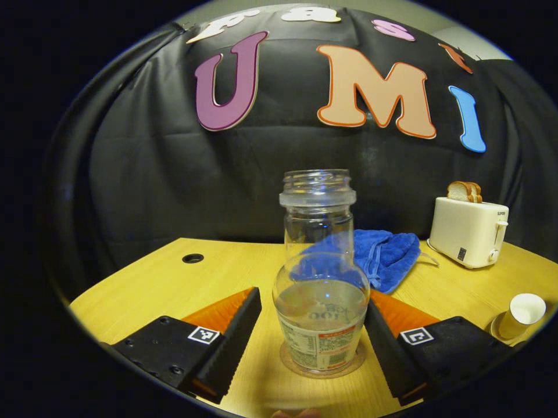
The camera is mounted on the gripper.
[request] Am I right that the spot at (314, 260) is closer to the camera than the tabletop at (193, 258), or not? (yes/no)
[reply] yes
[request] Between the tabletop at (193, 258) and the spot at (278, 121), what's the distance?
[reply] 15.7 inches
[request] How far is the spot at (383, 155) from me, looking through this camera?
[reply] 14.6 inches
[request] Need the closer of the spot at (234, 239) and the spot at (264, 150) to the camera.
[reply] the spot at (264, 150)
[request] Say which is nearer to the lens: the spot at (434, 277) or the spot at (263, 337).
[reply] the spot at (263, 337)
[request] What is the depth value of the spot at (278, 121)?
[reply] 14.8 inches
